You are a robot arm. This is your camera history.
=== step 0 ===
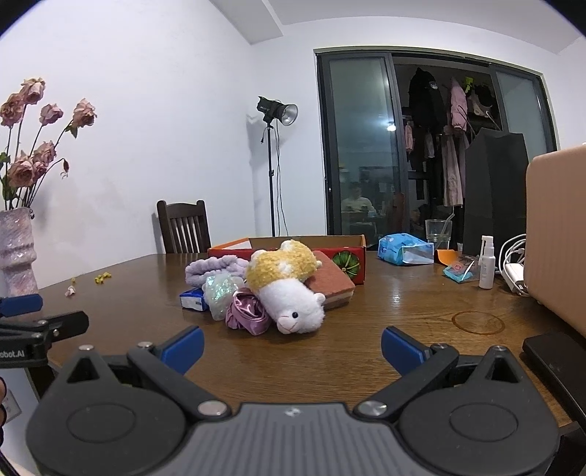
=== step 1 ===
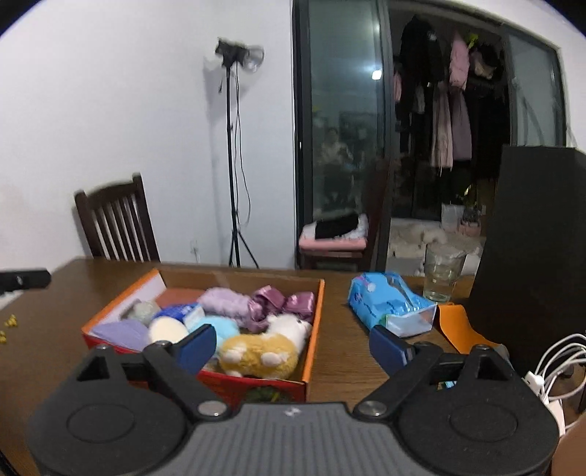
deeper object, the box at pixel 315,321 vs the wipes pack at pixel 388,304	The wipes pack.
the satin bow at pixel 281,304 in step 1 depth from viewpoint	429 millimetres.
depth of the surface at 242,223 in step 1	1940 millimetres.
